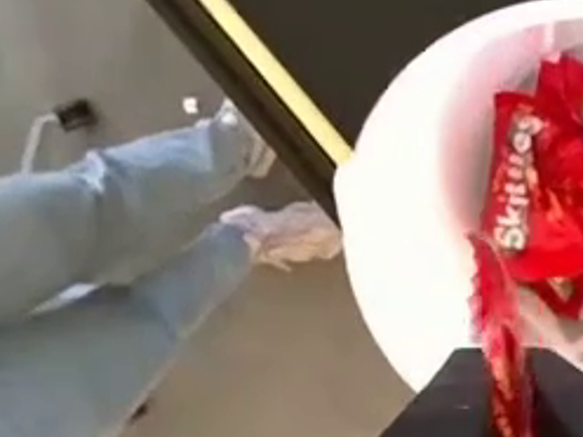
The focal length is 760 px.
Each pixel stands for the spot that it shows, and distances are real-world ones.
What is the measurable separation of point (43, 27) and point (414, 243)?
4.487 feet

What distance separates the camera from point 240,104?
1.286ft

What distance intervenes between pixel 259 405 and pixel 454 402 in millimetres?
1605

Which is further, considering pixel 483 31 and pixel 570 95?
pixel 570 95

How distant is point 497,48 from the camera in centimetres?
22.5

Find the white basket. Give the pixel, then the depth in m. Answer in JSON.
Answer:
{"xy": [377, 273], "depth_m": 0.252}

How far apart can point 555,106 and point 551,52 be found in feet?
0.071

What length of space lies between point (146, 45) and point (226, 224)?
33.9 cm

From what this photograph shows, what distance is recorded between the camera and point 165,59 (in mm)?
1404

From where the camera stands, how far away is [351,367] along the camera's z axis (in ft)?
4.919

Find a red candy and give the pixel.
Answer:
[494,412]

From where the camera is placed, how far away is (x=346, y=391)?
152.4 centimetres

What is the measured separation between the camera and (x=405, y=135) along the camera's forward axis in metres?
0.251

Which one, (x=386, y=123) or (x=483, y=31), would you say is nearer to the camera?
(x=483, y=31)

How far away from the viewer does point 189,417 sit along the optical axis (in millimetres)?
1743

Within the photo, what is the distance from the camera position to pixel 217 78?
0.392 m

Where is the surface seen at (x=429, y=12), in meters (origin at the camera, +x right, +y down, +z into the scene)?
(0.060, -0.090, 0.330)

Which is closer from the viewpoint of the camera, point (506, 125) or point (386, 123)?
point (386, 123)

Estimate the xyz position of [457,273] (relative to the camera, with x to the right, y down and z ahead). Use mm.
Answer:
(65, 22, 293)
